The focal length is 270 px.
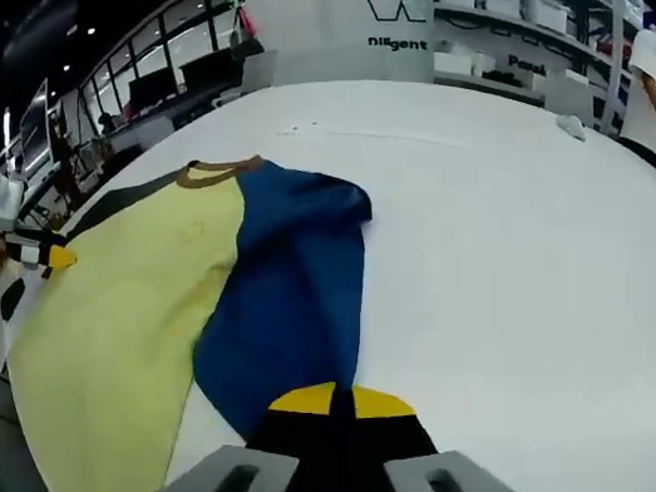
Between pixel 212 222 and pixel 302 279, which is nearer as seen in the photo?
pixel 302 279

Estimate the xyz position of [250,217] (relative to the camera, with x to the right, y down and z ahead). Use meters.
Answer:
(-0.066, -0.025, 0.219)

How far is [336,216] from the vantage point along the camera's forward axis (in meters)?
0.190

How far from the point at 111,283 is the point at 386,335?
0.250 metres

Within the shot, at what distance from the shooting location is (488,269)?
0.530 ft

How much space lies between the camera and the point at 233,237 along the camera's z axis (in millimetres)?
205

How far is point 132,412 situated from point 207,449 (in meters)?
0.059

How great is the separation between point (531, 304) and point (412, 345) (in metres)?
0.091

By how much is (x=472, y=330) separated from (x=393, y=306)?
50 millimetres

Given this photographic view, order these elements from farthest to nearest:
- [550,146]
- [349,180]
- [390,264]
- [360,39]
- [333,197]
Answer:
[360,39] → [550,146] → [349,180] → [333,197] → [390,264]

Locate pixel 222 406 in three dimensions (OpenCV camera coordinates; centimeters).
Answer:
(-5.5, 8.1, 11.0)

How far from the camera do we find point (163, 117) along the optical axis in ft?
5.308

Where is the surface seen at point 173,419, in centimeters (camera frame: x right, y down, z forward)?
(-9.0, 9.6, 10.8)

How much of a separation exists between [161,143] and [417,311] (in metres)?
0.755

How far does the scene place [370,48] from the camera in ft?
2.677

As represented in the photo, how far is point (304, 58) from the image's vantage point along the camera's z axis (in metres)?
0.905

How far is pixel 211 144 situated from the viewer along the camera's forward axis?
0.442m

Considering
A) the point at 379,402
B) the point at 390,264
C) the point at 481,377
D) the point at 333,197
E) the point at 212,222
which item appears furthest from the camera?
the point at 212,222

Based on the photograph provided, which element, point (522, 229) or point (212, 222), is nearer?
point (522, 229)

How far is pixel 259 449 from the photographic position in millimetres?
58

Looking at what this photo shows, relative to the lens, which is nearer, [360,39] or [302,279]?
[302,279]

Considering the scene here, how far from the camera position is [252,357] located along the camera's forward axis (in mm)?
128

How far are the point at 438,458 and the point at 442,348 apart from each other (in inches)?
3.30
